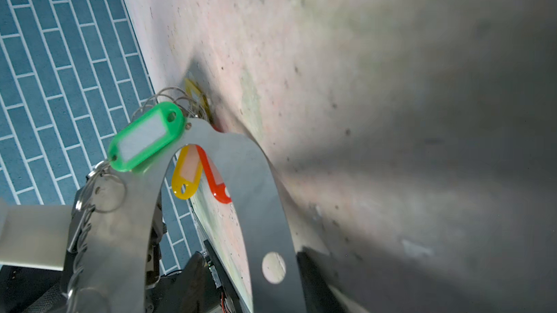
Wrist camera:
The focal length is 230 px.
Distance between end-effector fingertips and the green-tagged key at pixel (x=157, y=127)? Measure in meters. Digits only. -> 0.076
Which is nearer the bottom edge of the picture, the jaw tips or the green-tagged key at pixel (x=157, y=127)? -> the jaw tips
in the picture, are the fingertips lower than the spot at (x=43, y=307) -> no
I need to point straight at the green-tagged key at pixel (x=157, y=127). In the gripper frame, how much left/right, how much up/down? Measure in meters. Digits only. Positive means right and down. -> (-0.046, -0.035)
